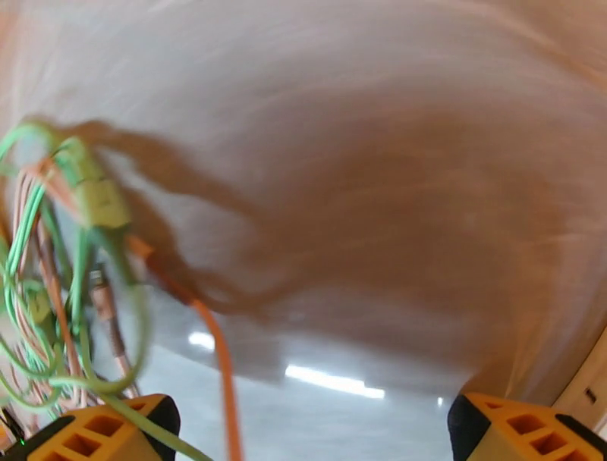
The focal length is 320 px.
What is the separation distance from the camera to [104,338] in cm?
11.9

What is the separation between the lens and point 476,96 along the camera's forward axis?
70 mm

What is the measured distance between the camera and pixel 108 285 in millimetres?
110

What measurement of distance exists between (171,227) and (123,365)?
73 mm

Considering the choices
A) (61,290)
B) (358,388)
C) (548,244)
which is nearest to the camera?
(548,244)

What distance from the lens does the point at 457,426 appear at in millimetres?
83

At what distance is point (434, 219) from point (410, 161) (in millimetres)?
16

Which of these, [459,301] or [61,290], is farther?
[61,290]

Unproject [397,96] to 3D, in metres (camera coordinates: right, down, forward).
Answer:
(0.022, -0.040, 0.075)

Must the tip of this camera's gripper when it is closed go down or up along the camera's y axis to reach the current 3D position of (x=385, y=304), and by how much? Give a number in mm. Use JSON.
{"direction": "up", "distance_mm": 33}

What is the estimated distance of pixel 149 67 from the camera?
0.286 ft

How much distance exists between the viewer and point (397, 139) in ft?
0.256

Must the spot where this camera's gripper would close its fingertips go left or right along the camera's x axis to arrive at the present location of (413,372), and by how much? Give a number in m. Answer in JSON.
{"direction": "right", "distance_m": 0.029}

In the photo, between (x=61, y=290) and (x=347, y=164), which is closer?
(x=347, y=164)

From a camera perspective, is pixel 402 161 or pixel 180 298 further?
pixel 180 298

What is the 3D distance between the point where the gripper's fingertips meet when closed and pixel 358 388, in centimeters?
1.5

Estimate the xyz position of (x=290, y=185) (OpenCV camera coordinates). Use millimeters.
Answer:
(-6, -17, 87)

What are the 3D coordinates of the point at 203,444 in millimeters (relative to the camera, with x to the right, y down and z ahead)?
(-51, 91, 120)

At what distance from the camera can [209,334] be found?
0.339ft

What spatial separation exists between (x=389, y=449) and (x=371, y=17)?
0.145m

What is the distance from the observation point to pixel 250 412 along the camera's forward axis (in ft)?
0.354

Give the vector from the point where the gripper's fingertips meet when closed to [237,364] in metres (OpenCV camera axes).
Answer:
(-0.028, -0.009, 0.014)

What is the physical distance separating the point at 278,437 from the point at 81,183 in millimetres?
119

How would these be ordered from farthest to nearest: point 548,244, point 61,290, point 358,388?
point 61,290, point 358,388, point 548,244

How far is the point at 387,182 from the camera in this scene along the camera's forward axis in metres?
0.081

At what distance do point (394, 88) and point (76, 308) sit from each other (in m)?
0.155

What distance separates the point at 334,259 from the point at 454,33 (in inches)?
2.97
